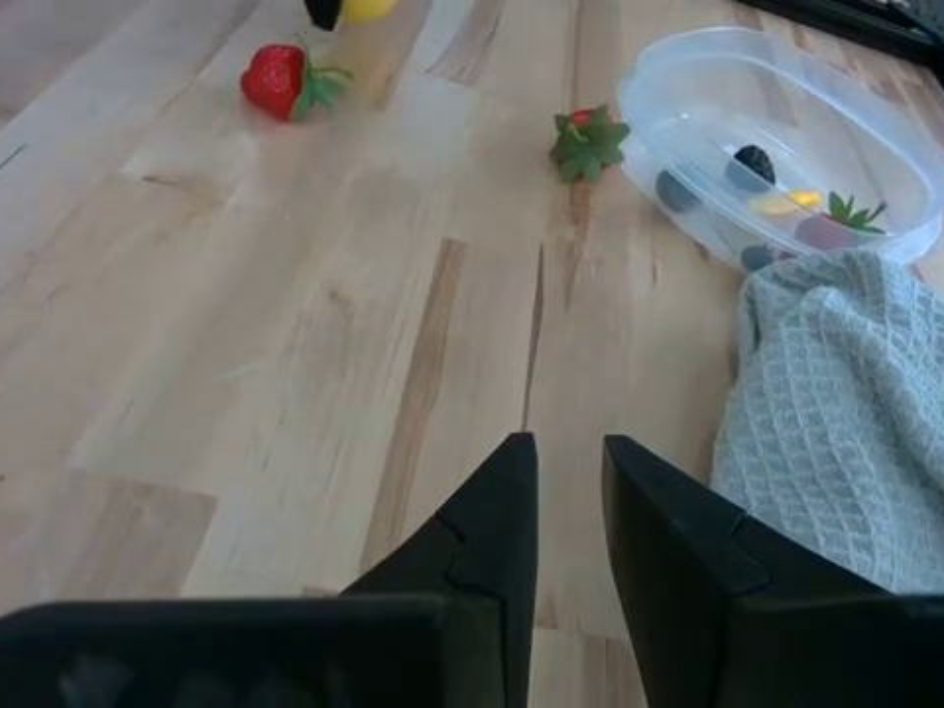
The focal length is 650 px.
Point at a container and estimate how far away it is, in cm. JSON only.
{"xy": [726, 91], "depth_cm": 39.3}
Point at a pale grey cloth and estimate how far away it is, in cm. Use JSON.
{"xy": [905, 451], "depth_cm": 19.5}
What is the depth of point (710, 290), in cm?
30.6
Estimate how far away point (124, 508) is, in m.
0.177
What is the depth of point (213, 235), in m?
0.244
